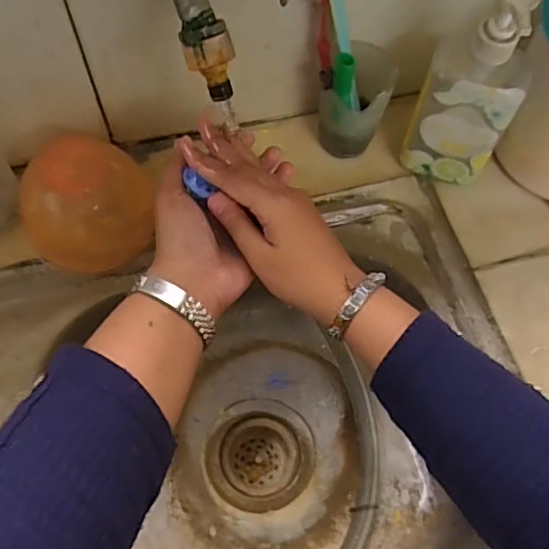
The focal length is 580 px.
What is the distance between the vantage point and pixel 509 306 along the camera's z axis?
20.25 inches

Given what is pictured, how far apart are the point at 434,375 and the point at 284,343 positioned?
0.28m

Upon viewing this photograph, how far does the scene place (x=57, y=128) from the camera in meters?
0.53

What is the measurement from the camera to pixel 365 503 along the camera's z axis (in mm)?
534

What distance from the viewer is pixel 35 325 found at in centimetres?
49.9

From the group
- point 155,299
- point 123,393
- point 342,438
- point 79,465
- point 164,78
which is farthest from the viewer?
point 342,438

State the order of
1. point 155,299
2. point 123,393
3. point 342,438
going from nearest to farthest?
1. point 123,393
2. point 155,299
3. point 342,438

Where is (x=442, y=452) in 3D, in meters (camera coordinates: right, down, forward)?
(0.103, 0.110, 0.353)

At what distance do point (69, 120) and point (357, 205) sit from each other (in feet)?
0.91

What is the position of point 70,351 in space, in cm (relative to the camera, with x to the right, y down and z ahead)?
(-11.7, 4.4, 33.3)

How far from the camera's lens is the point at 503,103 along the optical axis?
466mm

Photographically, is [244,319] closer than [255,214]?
No

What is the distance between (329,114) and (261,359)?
10.10 inches

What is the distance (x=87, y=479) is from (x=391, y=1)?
0.46 metres

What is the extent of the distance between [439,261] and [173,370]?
29.7cm

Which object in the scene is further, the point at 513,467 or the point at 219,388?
the point at 219,388

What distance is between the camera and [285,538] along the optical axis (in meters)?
0.53

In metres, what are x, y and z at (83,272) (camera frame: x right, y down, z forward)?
(-0.171, -0.001, 0.518)

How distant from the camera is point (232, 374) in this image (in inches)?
23.54

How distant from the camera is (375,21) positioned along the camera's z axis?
1.728 ft

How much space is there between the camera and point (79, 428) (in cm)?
29.0

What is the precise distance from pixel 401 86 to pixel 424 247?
159 mm

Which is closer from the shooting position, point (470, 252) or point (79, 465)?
point (79, 465)
